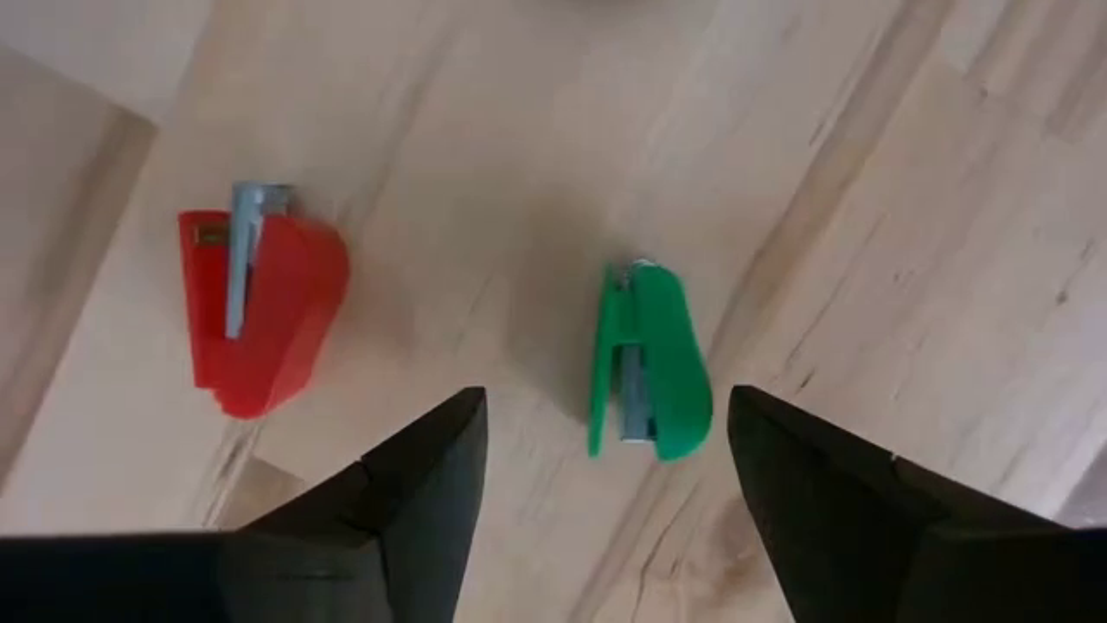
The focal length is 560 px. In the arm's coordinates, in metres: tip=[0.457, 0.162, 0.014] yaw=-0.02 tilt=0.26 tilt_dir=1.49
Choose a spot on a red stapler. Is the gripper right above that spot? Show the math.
Red stapler: at (262, 312)
Going straight down, the gripper lands at: (614, 397)
Offset right in the picture ≈ -0.069 m
Offset up in the picture ≈ 0.018 m
Picture right, in the arm's axes = (cos(yaw), sin(yaw)) = (cos(-0.02), sin(-0.02)) = (1.000, -0.020)
Picture up, in the arm's axes = (-sin(yaw), cos(yaw)) = (0.020, 1.000)
Move = offset right × picture right + offset up × picture up = -0.069 × (1.000, -0.020) + 0.018 × (0.020, 1.000) = (-0.069, 0.019) m
New position = tip + move = (0.457, 0.162) + (-0.069, 0.019) = (0.388, 0.181) m
Distance to move = √((-0.069)² + 0.019²) = 0.072 m
Lined up (within 0.02 m)? 0.072 ≥ 0.02, so no
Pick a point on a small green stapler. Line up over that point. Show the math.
Small green stapler: at (649, 362)
Going straight down, the gripper lands at: (614, 397)
Offset right in the picture ≈ 0.006 m
Offset up in the picture ≈ 0.008 m
Picture right, in the arm's axes = (cos(yaw), sin(yaw)) = (cos(-0.02), sin(-0.02)) = (1.000, -0.020)
Picture up, in the arm's axes = (-sin(yaw), cos(yaw)) = (0.020, 1.000)
Move = offset right × picture right + offset up × picture up = 0.006 × (1.000, -0.020) + 0.008 × (0.020, 1.000) = (0.006, 0.008) m
New position = tip + move = (0.457, 0.162) + (0.006, 0.008) = (0.463, 0.170) m
Distance to move = √(0.006² + 0.008²) = 0.010 m
Lined up to begin with (within 0.02 m)? 0.010 < 0.02, so yes
